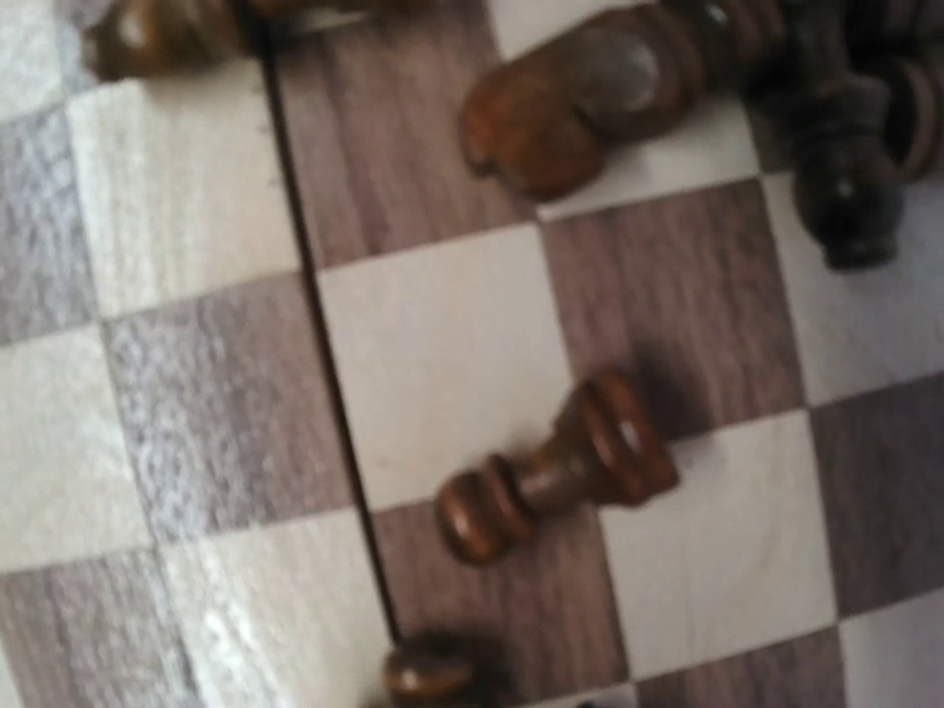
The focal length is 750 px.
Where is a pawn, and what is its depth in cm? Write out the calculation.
Pixel: (605, 456)
Edge pixels: (441, 533), (650, 423)
Size in the image = √((650 − 441)² + (533 − 423)²) = 236 px
Physical size ≈ 2.7 cm
Distance from the camera = focal length × physical size ÷ size in the image = 750 × 2.7 ÷ 236 = 8.6 cm
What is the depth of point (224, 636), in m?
0.095
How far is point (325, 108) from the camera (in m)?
0.092
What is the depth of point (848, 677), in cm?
9.5
